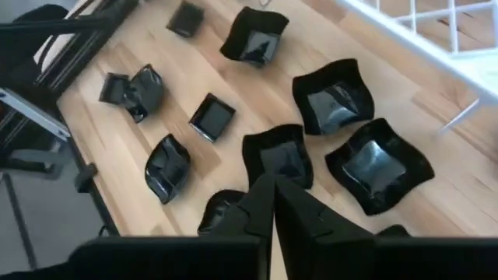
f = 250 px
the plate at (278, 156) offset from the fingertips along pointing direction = 23.0 centimeters
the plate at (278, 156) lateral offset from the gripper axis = Right 3.1 centimeters
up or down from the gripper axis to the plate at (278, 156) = Down
